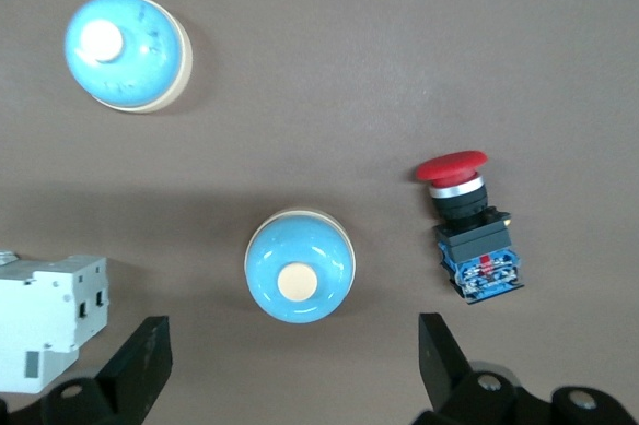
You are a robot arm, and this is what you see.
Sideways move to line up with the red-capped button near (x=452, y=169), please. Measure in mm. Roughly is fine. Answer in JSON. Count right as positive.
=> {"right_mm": 79}
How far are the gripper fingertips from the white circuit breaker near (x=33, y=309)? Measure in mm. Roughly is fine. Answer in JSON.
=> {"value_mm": 150}
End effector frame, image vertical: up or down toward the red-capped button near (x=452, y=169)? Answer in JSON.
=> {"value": "up"}
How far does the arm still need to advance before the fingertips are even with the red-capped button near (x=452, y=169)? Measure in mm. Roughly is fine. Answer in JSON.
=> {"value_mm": 60}
